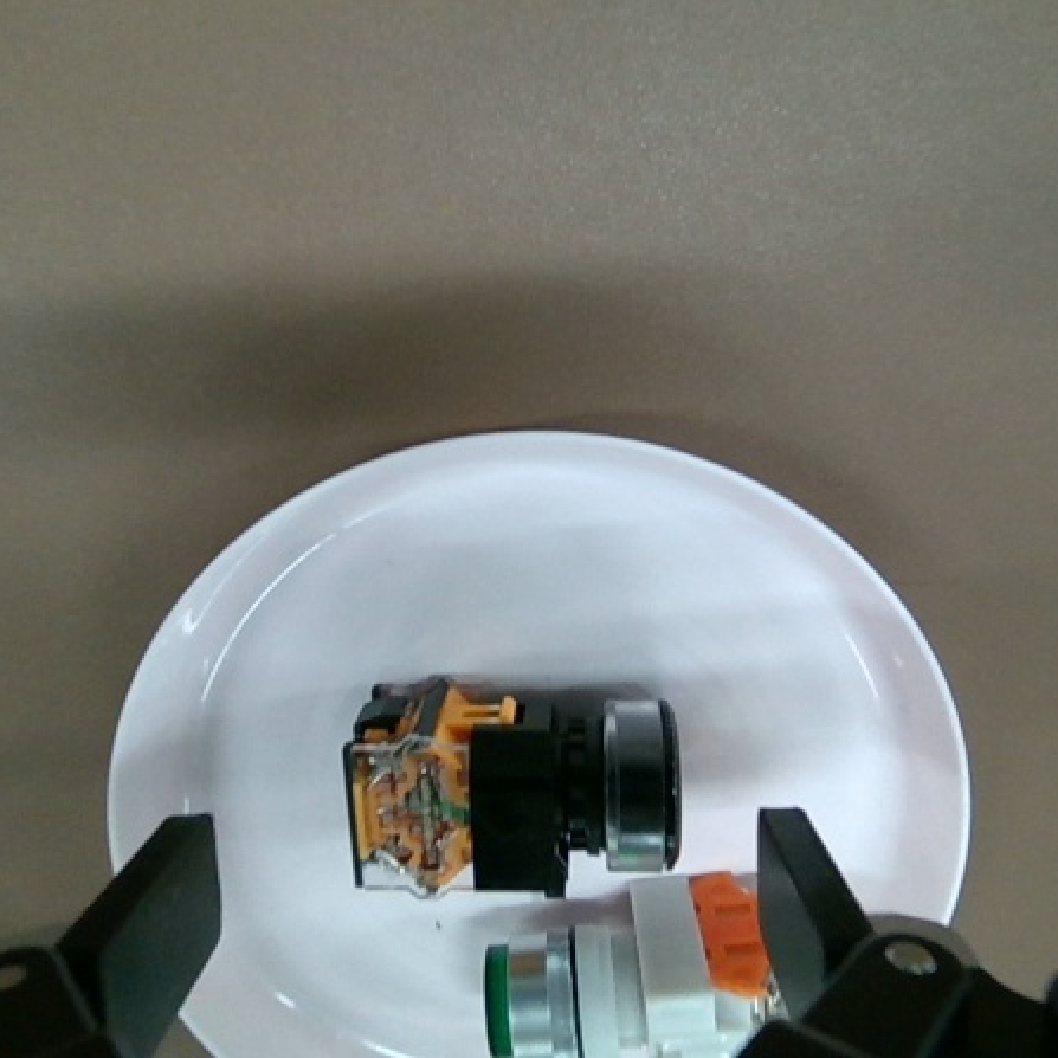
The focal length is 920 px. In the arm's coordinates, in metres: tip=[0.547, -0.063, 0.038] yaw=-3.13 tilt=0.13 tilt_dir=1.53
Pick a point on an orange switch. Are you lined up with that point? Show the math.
Orange switch: at (507, 794)
Going straight down, the gripper lands at: (492, 774)
Error right in the image ≈ 0.003 m
Error up in the image ≈ -0.004 m
Image right, in the arm's axes = (cos(yaw), sin(yaw)) = (cos(-3.13), sin(-3.13)) = (-1.000, -0.012)
Image up, in the arm's axes = (-sin(yaw), cos(yaw)) = (0.012, -1.000)
Move = error right * image right + error up * image up = 0.003 * (-1.000, -0.012) + (-0.004) * (0.012, -1.000) = (-0.003, 0.004) m
Target = tip + move = (0.547, -0.063) + (-0.003, 0.004) = (0.544, -0.059) m
Length of the move = sqrt((-0.003)^2 + 0.004^2) = 0.005 m
Lined up (within 0.02 m)? 0.005 < 0.02, so yes
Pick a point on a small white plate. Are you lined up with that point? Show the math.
Small white plate: at (495, 552)
Going straight down, the gripper lands at: (492, 774)
Error right in the image ≈ 0.000 m
Error up in the image ≈ 0.038 m
Image right, in the arm's axes = (cos(yaw), sin(yaw)) = (cos(-3.13), sin(-3.13)) = (-1.000, -0.012)
Image up, in the arm's axes = (-sin(yaw), cos(yaw)) = (0.012, -1.000)
Move = error right * image right + error up * image up = 0.000 * (-1.000, -0.012) + 0.038 * (0.012, -1.000) = (0.000, -0.038) m
Target = tip + move = (0.547, -0.063) + (0.000, -0.038) = (0.547, -0.101) m
Length of the move = sqrt(0.000^2 + (-0.038)^2) = 0.038 m
Lined up (within 0.02 m)? 0.038 >= 0.02, so no
